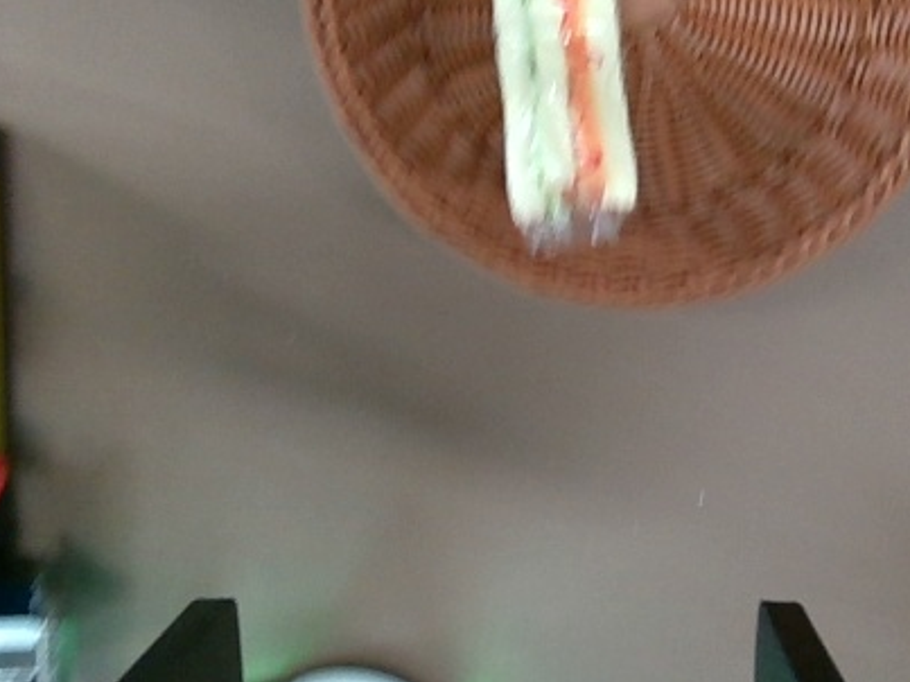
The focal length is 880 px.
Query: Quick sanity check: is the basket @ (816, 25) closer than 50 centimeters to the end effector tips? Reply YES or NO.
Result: YES
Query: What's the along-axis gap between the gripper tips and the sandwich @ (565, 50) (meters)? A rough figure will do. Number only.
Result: 0.21
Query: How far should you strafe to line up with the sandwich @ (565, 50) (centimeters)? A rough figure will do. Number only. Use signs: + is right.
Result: +1
